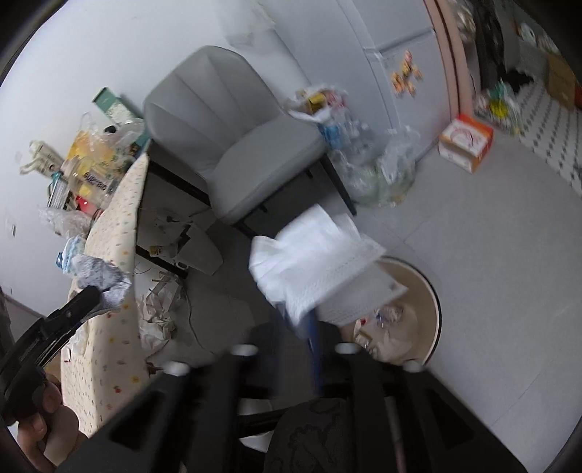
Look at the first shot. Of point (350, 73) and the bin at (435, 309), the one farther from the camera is point (350, 73).
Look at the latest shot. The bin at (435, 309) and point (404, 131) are 605 mm apart.
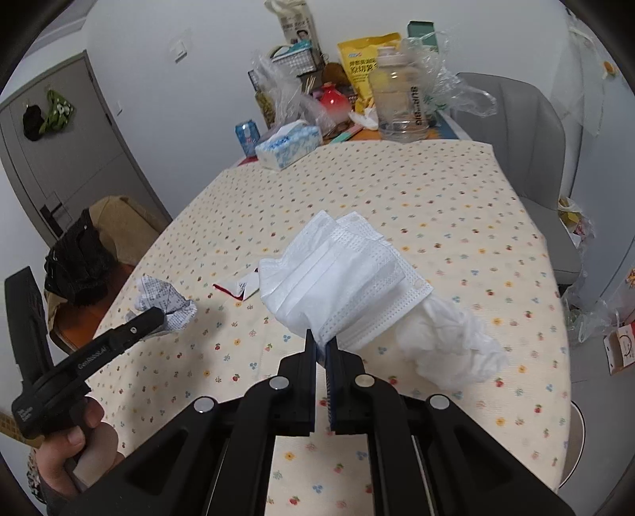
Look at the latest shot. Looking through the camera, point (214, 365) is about 221 mm away.
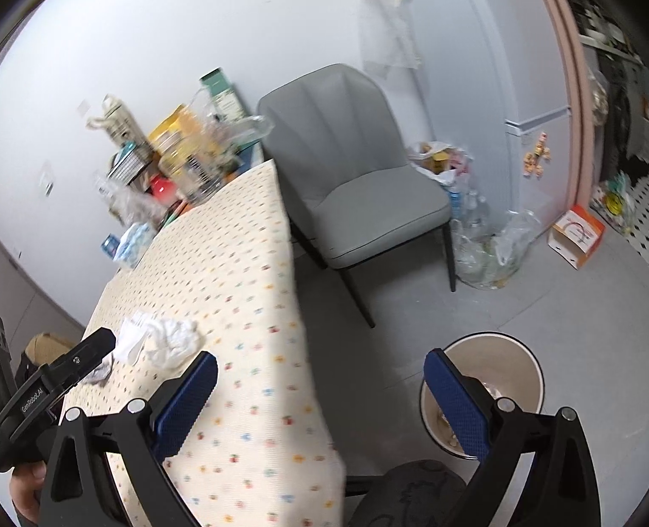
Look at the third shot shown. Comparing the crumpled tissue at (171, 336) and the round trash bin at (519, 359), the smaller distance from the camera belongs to the crumpled tissue.
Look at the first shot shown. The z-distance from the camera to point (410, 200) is 836 mm.
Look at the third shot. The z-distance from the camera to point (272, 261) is 311 mm.
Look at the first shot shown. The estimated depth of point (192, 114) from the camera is 728 mm.
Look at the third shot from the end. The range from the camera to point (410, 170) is 740 mm.
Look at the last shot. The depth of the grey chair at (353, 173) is 996 mm.
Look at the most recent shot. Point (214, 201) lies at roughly 587 mm from the camera.
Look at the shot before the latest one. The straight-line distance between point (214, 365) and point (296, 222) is 221 mm.
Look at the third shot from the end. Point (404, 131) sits 609 mm from the camera.
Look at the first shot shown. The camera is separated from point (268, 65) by 802 mm.
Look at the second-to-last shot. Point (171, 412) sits 190 mm from the camera.
